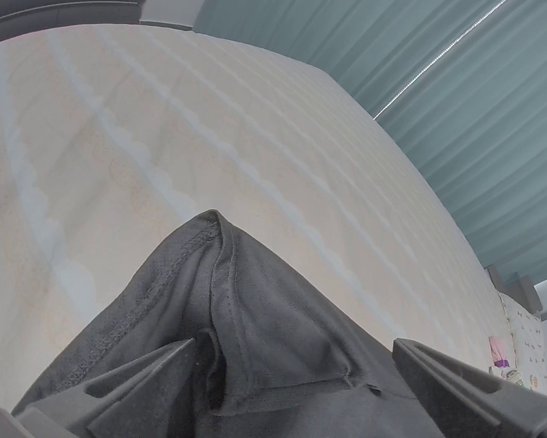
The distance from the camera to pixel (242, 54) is 41.9 centimeters.
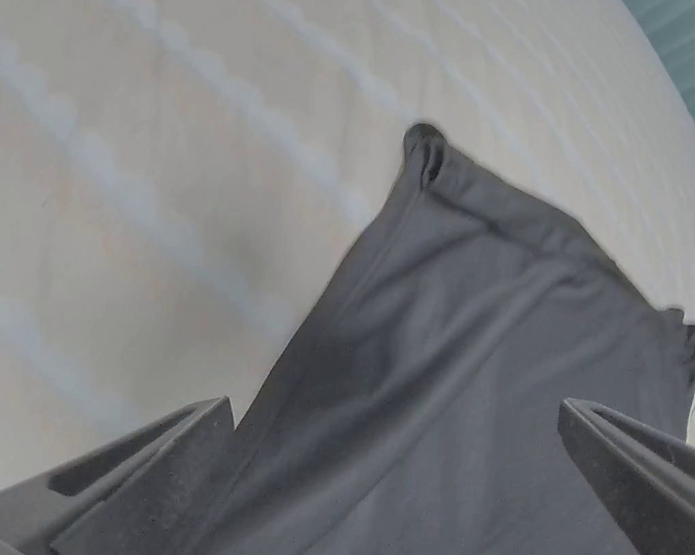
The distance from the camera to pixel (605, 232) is 31.8 centimeters.
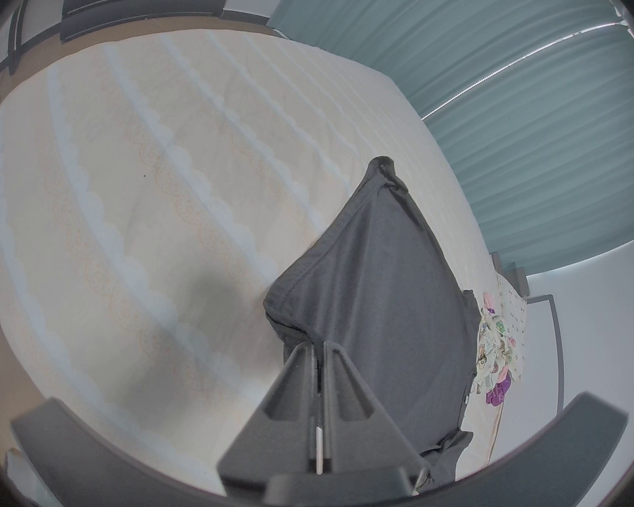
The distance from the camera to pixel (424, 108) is 103.8 centimeters.
